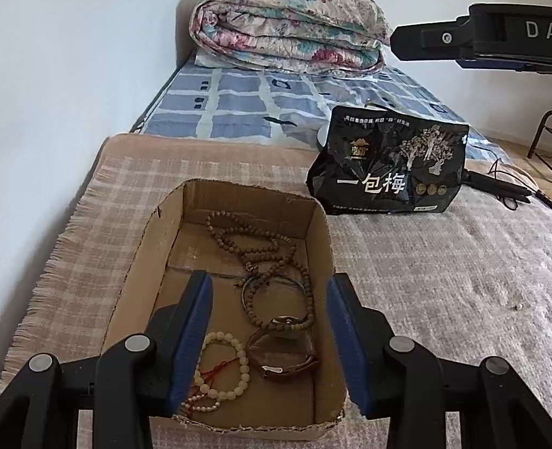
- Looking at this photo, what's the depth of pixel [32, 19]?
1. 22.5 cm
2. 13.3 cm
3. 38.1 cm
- 1
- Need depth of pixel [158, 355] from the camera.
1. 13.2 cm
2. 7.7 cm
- 2
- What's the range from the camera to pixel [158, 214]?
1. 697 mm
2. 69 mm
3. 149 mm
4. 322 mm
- 4
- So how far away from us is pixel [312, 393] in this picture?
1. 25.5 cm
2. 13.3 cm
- 1
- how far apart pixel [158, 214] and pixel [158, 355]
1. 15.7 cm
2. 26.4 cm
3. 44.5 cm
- 2
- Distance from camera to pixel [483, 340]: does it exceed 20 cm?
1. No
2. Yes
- 2
